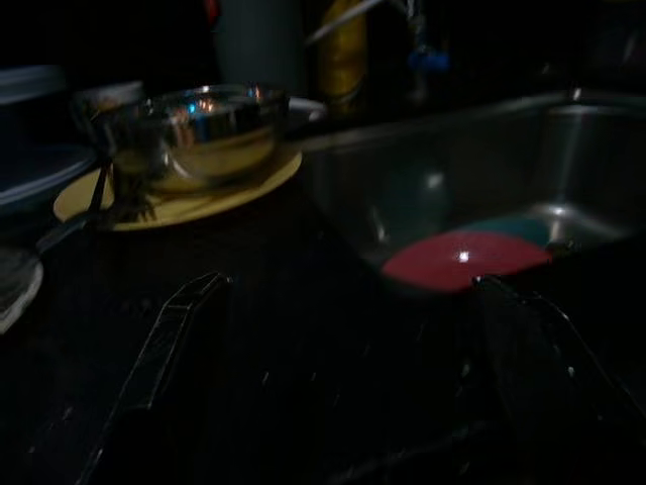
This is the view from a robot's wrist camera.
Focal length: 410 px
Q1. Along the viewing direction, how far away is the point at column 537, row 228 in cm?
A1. 52.3 cm

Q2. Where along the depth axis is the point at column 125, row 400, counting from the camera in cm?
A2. 6.4 cm

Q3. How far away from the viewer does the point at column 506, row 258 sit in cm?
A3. 45.4 cm

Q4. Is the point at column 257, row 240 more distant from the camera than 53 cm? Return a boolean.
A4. false

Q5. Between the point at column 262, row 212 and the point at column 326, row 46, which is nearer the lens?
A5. the point at column 262, row 212

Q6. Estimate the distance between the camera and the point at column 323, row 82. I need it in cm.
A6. 60.3 cm

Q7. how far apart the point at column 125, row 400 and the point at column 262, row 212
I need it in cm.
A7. 25.5 cm

